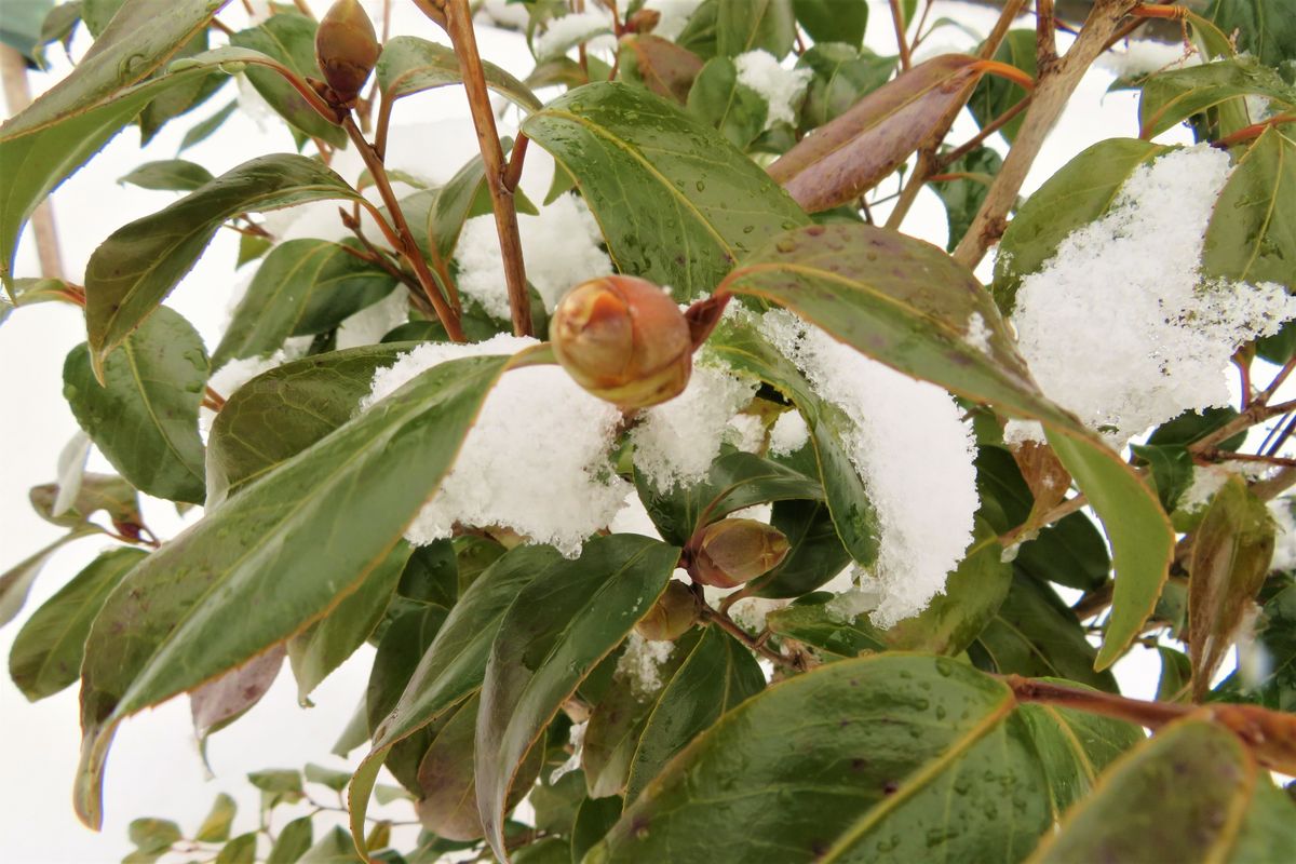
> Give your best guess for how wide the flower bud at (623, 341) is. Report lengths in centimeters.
1.7 cm.
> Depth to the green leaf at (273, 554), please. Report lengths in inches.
6.4 in.
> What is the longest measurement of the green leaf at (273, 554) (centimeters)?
8.7 cm.
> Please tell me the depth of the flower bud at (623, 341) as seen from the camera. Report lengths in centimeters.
16.0 cm.
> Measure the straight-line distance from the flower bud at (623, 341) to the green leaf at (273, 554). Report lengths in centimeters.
5.7 cm.
